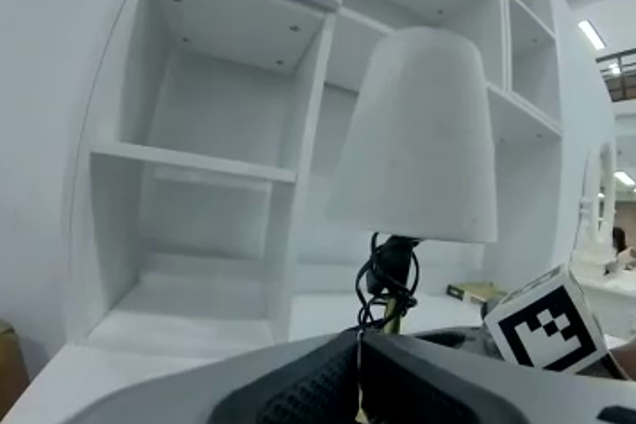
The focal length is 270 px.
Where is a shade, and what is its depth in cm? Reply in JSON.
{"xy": [418, 142], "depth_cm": 17.6}
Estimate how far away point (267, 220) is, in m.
0.56
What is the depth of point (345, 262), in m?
0.64
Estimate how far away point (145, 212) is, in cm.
45.2
